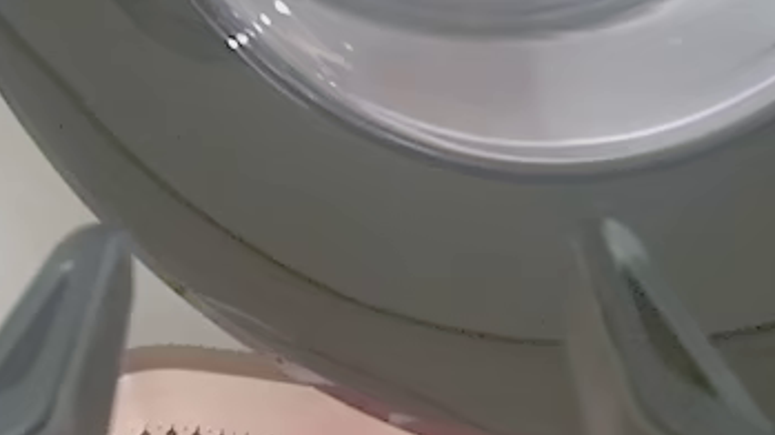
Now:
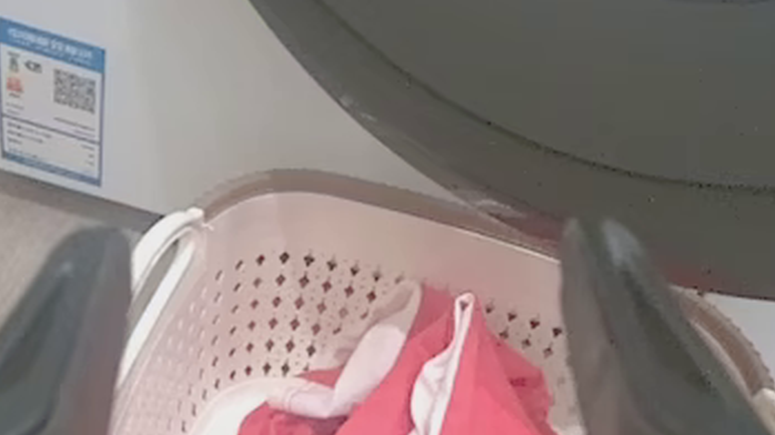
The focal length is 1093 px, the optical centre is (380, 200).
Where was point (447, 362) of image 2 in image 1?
out of view
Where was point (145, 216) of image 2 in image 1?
out of view
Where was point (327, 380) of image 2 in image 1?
out of view
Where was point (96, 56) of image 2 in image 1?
out of view
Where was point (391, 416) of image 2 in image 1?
out of view
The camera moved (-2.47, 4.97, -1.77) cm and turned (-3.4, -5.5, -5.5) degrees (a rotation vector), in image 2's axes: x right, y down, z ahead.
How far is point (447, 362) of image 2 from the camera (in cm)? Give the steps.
Match in image 1: out of view, so can't triangulate
Depth ≈ 48.3 cm
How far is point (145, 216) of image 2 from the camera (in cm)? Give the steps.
Match in image 1: out of view, so can't triangulate
Depth ≈ 73.6 cm
